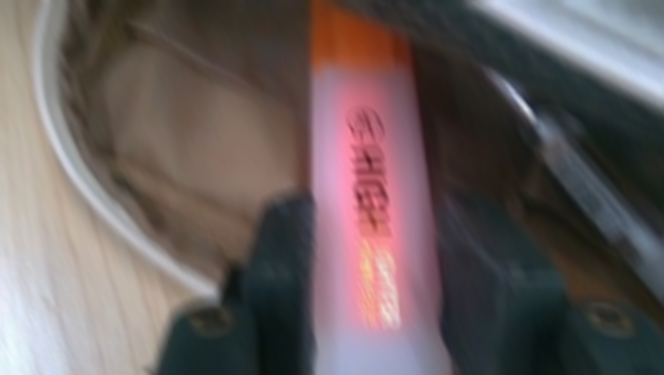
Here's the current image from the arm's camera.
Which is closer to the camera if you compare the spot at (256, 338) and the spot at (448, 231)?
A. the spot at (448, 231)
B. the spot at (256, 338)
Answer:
B
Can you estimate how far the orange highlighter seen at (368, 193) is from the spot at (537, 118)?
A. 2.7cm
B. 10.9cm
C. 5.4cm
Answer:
C
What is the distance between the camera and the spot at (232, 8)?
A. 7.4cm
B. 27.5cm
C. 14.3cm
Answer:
C
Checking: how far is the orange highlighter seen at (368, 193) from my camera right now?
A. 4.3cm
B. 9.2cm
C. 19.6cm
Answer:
B
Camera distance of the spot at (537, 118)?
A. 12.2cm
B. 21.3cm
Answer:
A
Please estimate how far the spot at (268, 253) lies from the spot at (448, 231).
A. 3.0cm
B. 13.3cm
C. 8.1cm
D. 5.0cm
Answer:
A
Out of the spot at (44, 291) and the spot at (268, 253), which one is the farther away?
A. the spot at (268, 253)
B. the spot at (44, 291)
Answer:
B
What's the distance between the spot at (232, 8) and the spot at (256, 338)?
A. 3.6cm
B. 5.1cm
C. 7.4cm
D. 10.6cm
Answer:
D
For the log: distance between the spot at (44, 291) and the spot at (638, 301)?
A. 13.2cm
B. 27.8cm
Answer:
A
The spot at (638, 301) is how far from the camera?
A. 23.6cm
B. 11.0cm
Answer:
B
